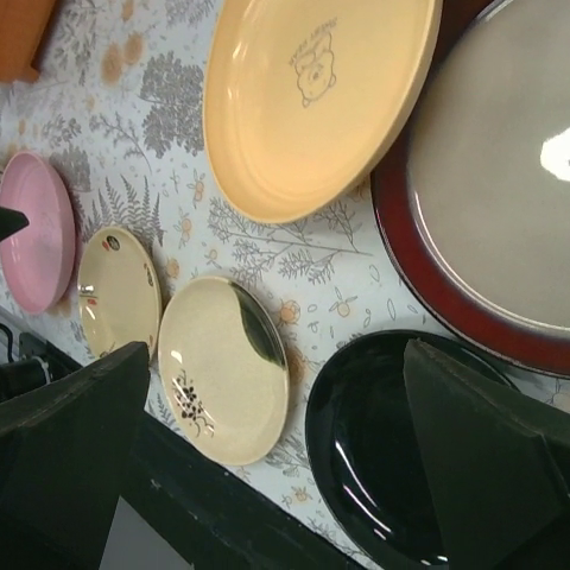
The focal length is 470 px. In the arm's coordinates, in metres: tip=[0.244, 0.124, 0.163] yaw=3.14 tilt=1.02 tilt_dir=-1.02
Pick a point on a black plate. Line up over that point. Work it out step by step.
Black plate: pixel (363, 450)
Where the gripper would land: (434, 317)
Offset right in the image ≈ -0.053 m
Offset up in the image ≈ -0.092 m
Image right, in the arm's axes = (cos(yaw), sin(yaw)) = (cos(3.14), sin(3.14)) = (-1.000, 0.002)
Image up, in the arm's axes = (-sin(yaw), cos(yaw)) = (-0.002, -1.000)
Move = offset right · image right + offset up · image up = -0.053 · (-1.000, 0.002) + (-0.092) · (-0.002, -1.000) = (0.053, 0.092) m
Goal = tip + move = (0.244, 0.124) + (0.053, 0.092) = (0.297, 0.216) m
Length of the move = √(0.053² + 0.092²) = 0.106 m
Lined up to begin with (within 0.02 m)? 0.106 ≥ 0.02, so no
